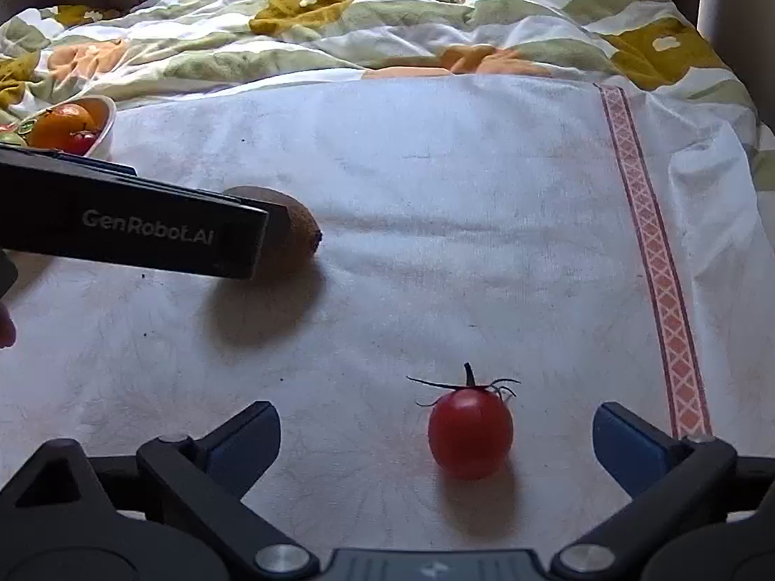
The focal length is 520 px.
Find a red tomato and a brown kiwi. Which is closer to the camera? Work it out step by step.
Red tomato: at (469, 421), depth ≈ 18.0 cm
Brown kiwi: at (284, 257), depth ≈ 24.8 cm
Comparison: 18.0 < 24.8
Answer: red tomato
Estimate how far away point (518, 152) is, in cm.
31.9
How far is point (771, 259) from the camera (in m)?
0.18
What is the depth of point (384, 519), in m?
0.18
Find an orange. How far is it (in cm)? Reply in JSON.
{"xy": [55, 128], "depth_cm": 32.4}
